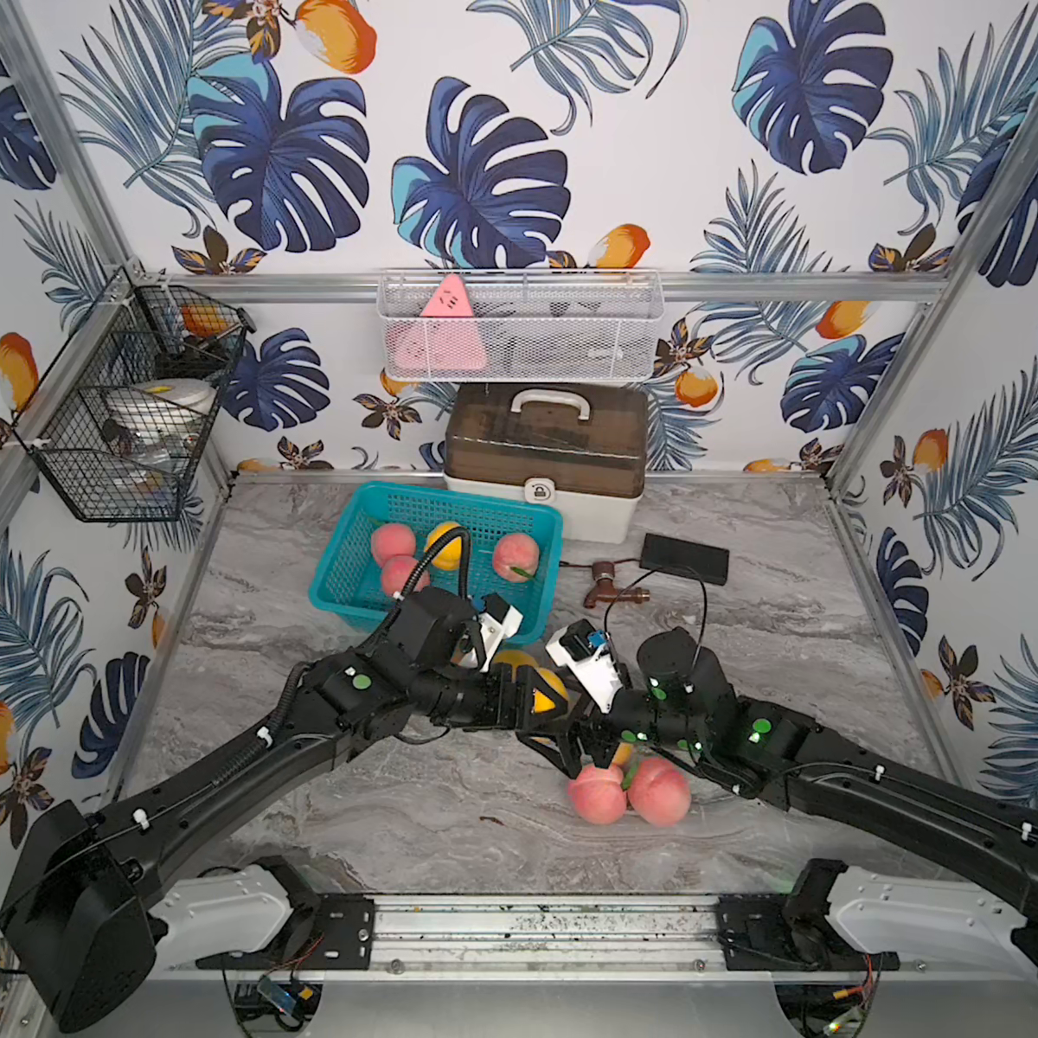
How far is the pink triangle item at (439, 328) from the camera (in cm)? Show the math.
Actual span ≈ 11.6 cm
Edge pixels: (439, 285), (439, 371)
Span in the image = 371 - 285 = 86 px
Focal length ≈ 650 px
Depth = focal length · actual span / span in the image = 650 · 11.6 / 86 = 87.7 cm
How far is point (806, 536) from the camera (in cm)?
115.2
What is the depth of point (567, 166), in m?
0.844
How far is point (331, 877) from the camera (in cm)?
80.5
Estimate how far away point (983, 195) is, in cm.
86.1
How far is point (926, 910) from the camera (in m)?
0.556
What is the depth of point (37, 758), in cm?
77.2
